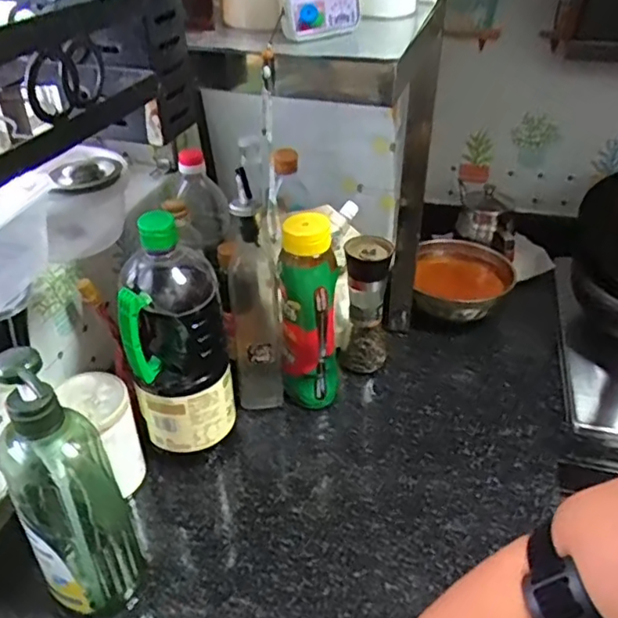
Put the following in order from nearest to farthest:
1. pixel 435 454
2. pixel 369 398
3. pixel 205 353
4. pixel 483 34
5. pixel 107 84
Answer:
pixel 107 84, pixel 205 353, pixel 435 454, pixel 369 398, pixel 483 34

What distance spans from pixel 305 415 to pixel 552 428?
0.304m

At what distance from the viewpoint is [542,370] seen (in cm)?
82.2

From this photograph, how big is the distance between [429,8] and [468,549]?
0.528m

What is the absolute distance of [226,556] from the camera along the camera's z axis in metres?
0.601

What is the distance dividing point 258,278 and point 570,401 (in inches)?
16.71

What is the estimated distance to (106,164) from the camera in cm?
65.0

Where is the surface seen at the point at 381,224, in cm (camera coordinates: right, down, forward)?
(10.8, -12.5, 89.9)

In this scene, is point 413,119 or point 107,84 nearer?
point 107,84

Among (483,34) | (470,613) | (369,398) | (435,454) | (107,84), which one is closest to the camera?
(470,613)

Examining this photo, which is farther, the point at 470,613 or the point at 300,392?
the point at 300,392

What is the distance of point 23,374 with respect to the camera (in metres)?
0.411

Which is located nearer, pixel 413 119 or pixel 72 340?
pixel 72 340

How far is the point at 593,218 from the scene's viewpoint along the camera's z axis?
0.884 metres

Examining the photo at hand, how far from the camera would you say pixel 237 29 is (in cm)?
50.9

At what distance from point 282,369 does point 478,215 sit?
1.379 feet

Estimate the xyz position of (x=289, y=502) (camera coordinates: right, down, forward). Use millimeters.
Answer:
(-22, 209, 652)

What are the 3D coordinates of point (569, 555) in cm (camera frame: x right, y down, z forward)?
(13.7, 13.0, 31.9)

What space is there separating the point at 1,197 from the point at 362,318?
0.454 m

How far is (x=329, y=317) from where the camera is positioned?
0.704m

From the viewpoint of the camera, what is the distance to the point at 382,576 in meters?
0.583

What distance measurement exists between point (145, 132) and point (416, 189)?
1.471ft

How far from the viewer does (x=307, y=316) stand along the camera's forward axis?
68.0 centimetres
